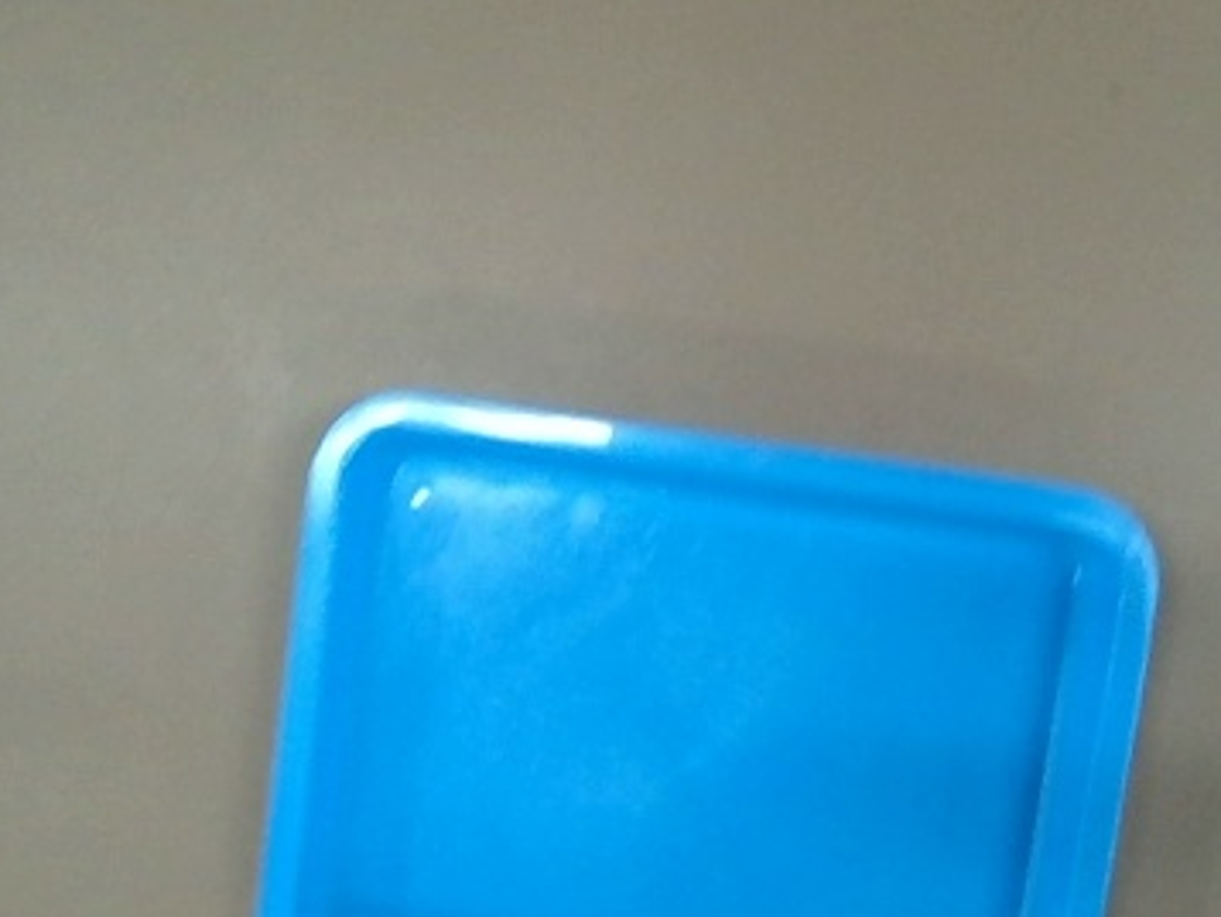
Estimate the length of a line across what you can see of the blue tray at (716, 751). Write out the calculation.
Physical size ~ 33.6 cm
Edge pixels: (283, 703), (1117, 834)
Size in pixels = sqrt((1117 - 283)**2 + (834 - 703)**2) = 844 px
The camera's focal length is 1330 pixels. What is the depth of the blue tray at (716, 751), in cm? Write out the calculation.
Distance from the camera = focal length * physical size / size in pixels = 1330 * 33.6 / 844 = 52.9 cm
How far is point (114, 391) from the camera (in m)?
0.554
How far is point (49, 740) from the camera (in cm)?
56.5
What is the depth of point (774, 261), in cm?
54.0
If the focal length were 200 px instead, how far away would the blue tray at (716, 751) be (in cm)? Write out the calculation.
Distance from the camera = focal length * physical size / size in pixels = 200 * 33.6 / 844 = 8.0 cm
